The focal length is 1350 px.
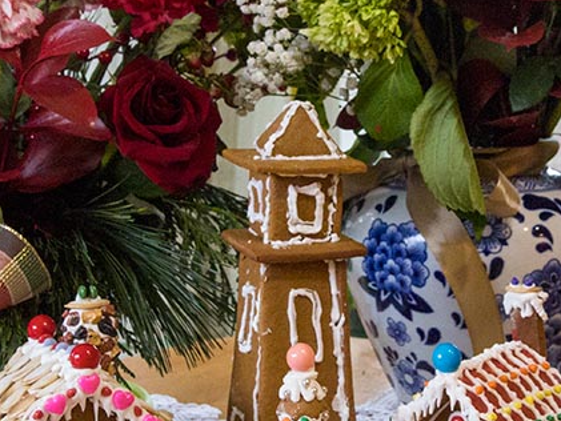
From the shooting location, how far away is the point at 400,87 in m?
1.03

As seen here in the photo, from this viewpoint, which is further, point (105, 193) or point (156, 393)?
point (156, 393)

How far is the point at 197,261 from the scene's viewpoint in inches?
42.0

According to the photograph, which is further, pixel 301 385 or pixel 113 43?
pixel 113 43

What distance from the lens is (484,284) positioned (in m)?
1.03

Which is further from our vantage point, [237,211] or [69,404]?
[237,211]

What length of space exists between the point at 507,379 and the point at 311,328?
0.14m

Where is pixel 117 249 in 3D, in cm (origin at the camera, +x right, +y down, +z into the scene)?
(-13, 3, 103)

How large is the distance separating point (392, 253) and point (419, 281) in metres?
0.03

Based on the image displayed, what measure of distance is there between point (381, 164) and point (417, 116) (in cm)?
8

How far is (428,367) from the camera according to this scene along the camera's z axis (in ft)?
3.53

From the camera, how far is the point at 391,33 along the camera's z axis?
993 mm

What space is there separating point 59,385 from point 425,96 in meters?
0.36

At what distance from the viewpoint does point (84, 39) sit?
3.05 feet

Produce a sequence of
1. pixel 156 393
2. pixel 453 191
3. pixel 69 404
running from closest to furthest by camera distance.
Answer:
1. pixel 69 404
2. pixel 453 191
3. pixel 156 393

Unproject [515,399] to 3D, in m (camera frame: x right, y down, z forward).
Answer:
(0.16, 0.13, 0.91)

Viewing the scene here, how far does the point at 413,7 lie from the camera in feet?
3.38

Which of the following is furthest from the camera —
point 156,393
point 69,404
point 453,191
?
point 156,393

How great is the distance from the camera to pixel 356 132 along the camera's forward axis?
1.15m

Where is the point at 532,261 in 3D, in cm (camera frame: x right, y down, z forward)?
(19, 4, 105)

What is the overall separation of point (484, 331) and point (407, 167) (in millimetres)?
144

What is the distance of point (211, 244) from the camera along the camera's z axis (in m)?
1.07

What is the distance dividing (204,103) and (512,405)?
31 cm
